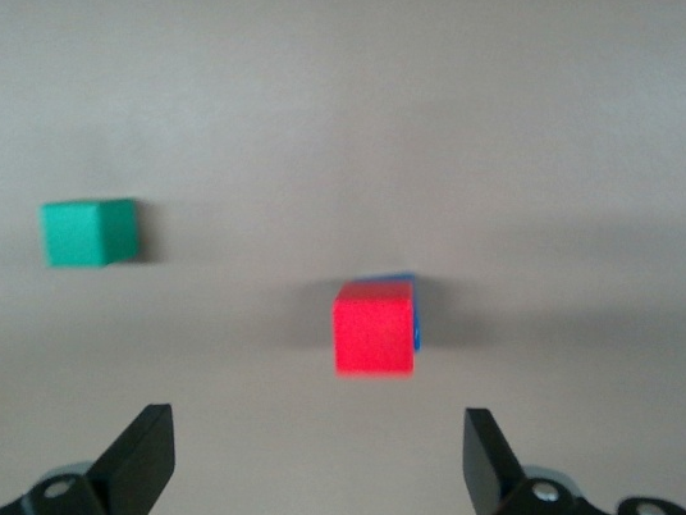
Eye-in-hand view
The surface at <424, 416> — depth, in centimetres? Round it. approximately 42 cm
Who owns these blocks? The photo can't tell me that.
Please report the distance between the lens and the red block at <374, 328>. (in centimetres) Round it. approximately 32 cm
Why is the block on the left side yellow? It isn't yellow; it's green.
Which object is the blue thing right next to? The blue object is right next to the red block, mostly hidden behind it.
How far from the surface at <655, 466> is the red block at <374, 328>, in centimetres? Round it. approximately 28 cm
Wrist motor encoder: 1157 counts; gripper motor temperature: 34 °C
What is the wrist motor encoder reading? The wrist motor encoder reads 1157 counts.
